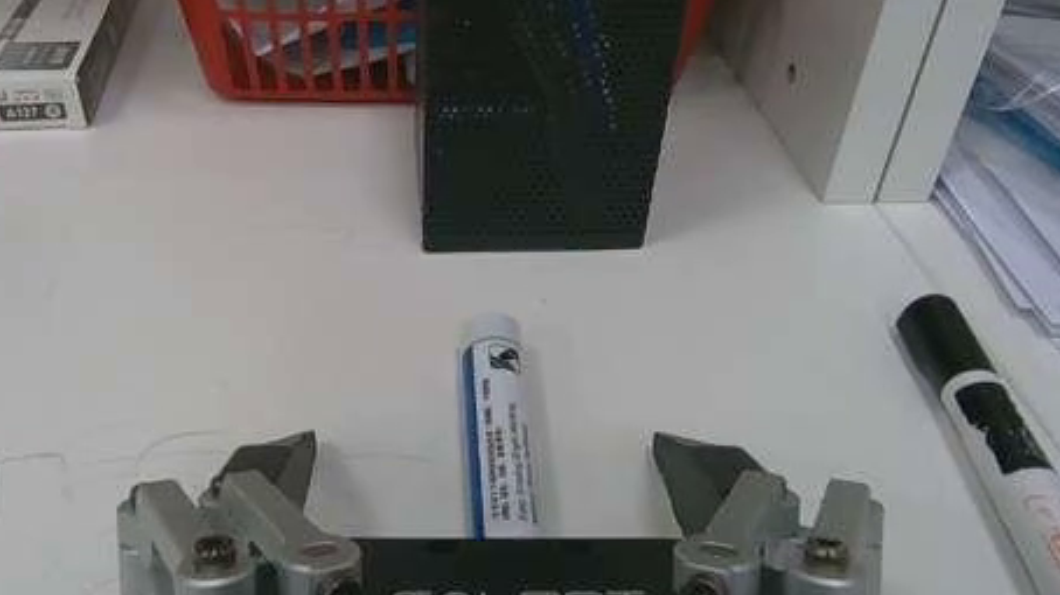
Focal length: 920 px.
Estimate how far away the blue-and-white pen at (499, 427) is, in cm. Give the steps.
Real span: about 1.5 cm
Endpoints: (466, 430), (529, 426)
Apparent span = sqrt((529 - 466)^2 + (430 - 426)^2) = 63 px
Depth = focal length * real span / apparent span = 920 * 1.5 / 63 = 21.9 cm
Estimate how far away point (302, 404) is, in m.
0.24
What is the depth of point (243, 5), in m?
0.34
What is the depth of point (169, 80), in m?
0.39
